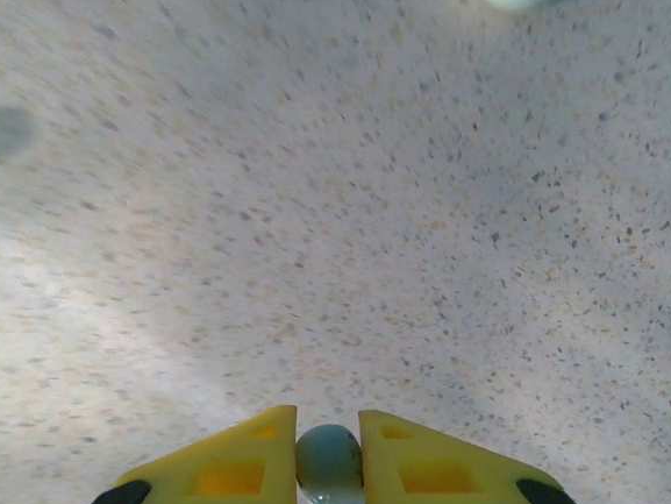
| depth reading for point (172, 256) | 203 mm |
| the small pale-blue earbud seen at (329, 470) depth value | 85 mm |
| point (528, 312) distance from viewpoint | 205 mm |
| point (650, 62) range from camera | 196 mm |
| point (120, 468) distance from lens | 212 mm |
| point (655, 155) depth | 199 mm |
